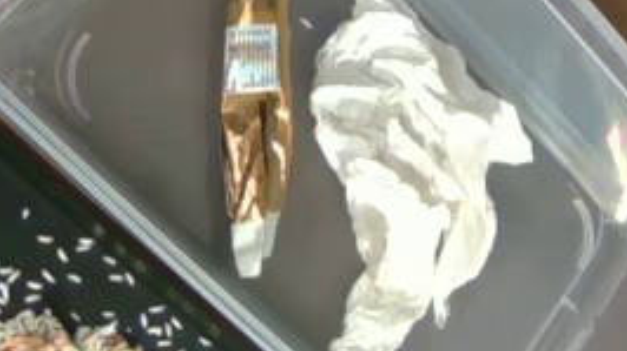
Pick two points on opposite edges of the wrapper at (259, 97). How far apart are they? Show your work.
Actual size ≈ 2.9 cm
Edge pixels: (222, 102), (288, 95)
Size in pixels = √((288 − 222)² + (102 − 95)²) = 66 px
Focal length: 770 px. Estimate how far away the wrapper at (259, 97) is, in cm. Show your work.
Distance from the camera = focal length × actual size ÷ size in pixels = 770 × 2.9 ÷ 66 = 33.8 cm
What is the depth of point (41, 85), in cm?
33.6
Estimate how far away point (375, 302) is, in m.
0.365
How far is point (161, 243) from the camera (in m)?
0.257
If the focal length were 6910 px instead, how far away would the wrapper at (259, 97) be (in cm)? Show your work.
Distance from the camera = focal length × actual size ÷ size in pixels = 6910 × 2.9 ÷ 66 = 303.6 cm
